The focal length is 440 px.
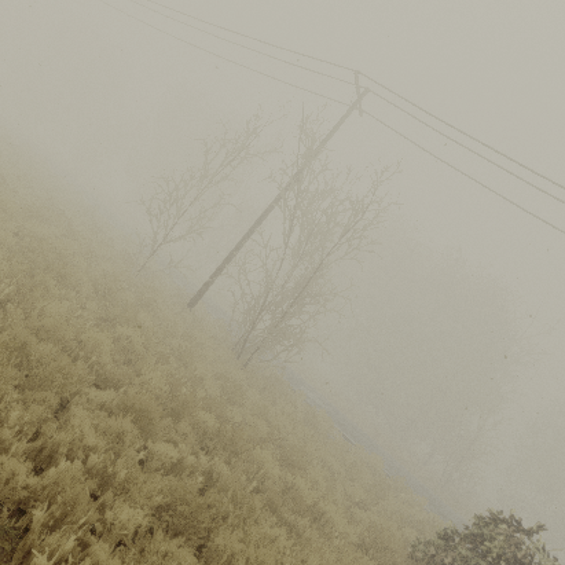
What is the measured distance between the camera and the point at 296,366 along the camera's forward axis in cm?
3221

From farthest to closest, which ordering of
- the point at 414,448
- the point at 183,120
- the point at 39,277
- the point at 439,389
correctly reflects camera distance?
the point at 183,120, the point at 414,448, the point at 439,389, the point at 39,277

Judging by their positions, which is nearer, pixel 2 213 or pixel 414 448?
pixel 2 213

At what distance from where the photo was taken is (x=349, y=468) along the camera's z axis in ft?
47.3

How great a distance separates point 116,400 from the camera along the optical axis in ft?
21.5

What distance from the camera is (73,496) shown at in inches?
161

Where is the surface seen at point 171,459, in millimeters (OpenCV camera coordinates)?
(-1527, 2390, 6293)

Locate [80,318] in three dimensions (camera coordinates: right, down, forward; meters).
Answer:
(-4.03, 0.68, 8.84)

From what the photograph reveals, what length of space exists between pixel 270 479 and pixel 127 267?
36.3ft

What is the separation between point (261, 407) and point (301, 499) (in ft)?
11.3

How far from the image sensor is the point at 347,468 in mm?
13494

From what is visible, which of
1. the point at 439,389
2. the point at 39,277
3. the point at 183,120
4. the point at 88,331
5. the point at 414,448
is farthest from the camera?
the point at 183,120

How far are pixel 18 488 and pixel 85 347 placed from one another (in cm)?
355

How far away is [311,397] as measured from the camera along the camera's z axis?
22492 mm

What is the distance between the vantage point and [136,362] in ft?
27.8

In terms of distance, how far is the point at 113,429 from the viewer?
5.53m

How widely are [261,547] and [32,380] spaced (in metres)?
3.38

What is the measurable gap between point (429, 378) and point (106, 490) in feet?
112

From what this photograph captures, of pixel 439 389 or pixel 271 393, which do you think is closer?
pixel 271 393

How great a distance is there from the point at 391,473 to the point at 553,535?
31282mm

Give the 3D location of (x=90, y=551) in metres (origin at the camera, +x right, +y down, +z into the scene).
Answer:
(-1.66, 2.29, 4.02)

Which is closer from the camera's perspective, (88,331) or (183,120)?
(88,331)

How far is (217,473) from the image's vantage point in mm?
7242
